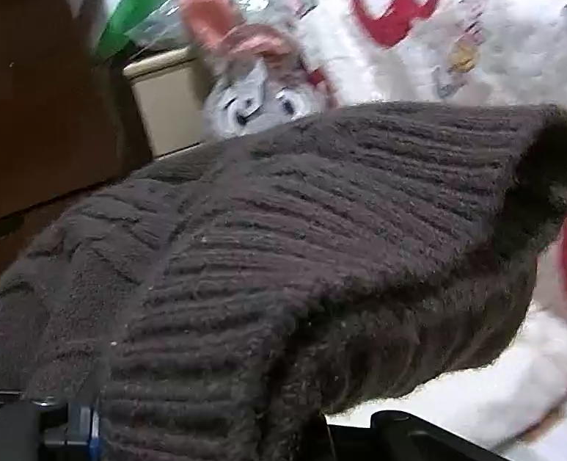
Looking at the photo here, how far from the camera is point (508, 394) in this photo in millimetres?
527

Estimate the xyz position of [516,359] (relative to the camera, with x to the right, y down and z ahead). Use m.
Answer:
(0.251, 0.129, 0.536)

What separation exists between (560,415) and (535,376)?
0.052 m

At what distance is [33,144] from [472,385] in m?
0.569

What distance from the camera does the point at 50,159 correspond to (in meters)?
0.635

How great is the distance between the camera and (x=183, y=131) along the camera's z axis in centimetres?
95.0

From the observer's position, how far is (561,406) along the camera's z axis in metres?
0.528

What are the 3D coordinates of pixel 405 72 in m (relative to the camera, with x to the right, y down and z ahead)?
(0.175, -0.217, 0.733)

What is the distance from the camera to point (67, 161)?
64.6 cm

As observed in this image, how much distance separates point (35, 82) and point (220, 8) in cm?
33.1

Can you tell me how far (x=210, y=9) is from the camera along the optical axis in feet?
2.627

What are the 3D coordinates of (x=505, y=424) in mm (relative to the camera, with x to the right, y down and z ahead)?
(243, 196, 523)

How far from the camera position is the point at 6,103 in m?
0.589

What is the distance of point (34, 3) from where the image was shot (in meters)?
0.564

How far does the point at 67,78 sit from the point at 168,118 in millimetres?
322

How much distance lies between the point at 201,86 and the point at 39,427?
85.3cm

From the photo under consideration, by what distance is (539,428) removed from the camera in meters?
0.510

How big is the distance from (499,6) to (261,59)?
39.5 centimetres
